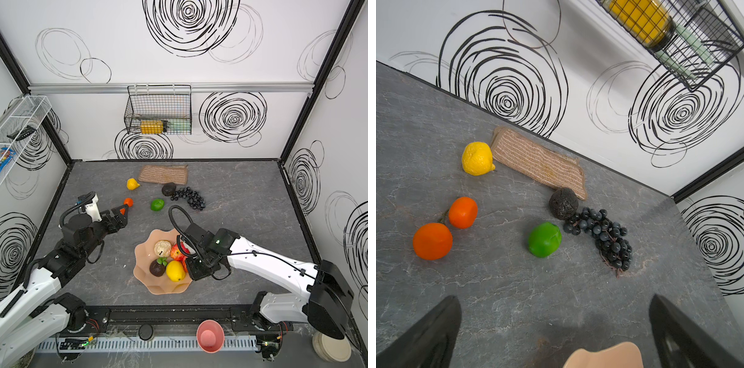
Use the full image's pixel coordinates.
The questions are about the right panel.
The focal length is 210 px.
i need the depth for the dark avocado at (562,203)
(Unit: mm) 393 millimetres
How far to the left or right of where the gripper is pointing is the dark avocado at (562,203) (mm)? 17 millimetres to the right
